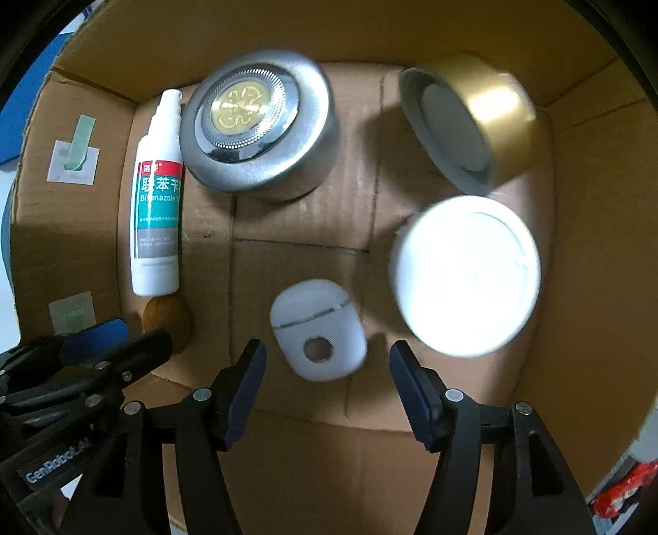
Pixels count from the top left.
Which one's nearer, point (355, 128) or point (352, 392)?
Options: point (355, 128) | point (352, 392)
point (355, 128)
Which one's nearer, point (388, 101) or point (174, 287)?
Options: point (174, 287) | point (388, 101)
point (388, 101)
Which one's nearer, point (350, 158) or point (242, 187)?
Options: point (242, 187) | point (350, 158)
point (242, 187)
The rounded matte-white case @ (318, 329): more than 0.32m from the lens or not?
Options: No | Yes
No
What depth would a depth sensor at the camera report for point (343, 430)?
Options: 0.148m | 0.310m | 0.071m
0.148m
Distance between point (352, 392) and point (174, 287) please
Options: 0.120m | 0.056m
0.120m
